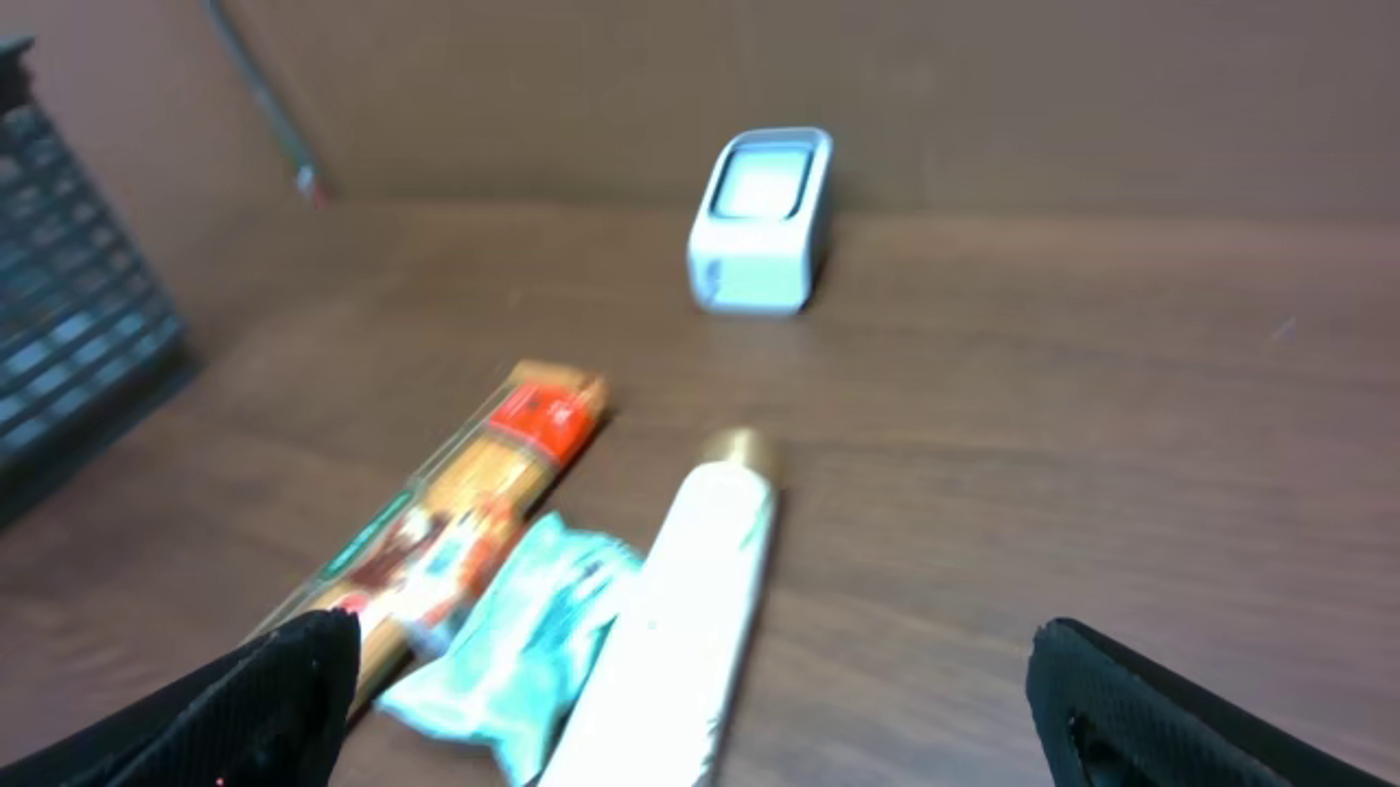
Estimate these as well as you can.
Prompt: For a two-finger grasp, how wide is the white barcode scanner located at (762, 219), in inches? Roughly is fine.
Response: 4 inches.

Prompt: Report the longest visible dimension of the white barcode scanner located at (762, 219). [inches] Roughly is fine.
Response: 6 inches.

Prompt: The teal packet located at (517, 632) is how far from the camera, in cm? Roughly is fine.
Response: 33 centimetres.

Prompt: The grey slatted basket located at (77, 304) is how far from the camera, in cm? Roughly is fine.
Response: 56 centimetres.

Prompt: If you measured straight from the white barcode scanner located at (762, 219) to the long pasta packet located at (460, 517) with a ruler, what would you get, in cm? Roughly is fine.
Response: 29 centimetres.

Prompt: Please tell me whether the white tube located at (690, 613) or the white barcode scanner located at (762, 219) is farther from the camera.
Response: The white barcode scanner.

